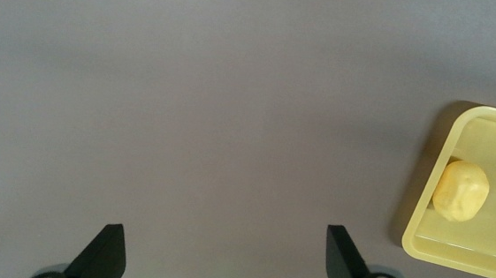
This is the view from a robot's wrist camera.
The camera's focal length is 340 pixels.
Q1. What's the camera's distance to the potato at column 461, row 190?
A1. about 0.471 metres

